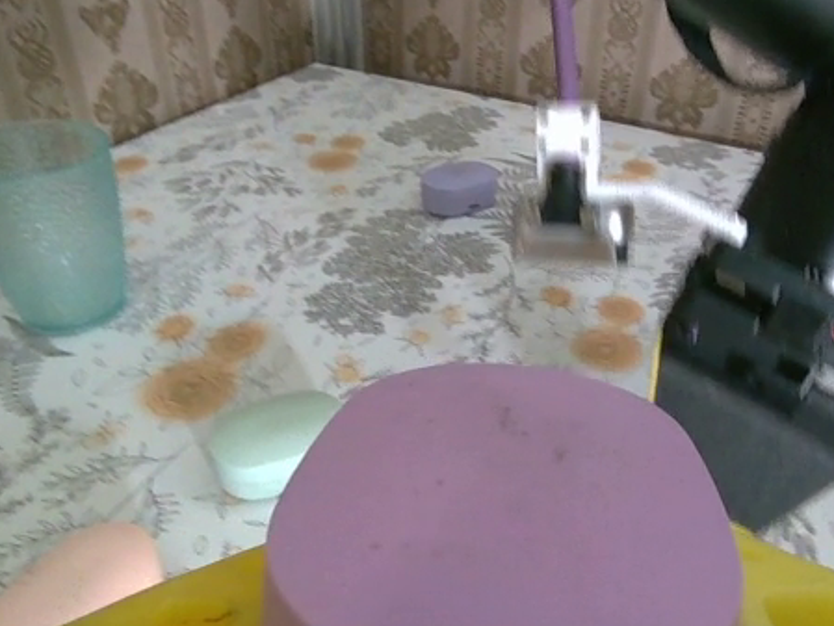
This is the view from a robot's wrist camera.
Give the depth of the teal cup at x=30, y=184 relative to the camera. 33.2 cm from the camera.
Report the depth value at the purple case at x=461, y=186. 51.1 cm from the camera.
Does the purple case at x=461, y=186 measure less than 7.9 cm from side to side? yes
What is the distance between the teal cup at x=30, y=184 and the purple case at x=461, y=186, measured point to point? roughly 26.5 cm
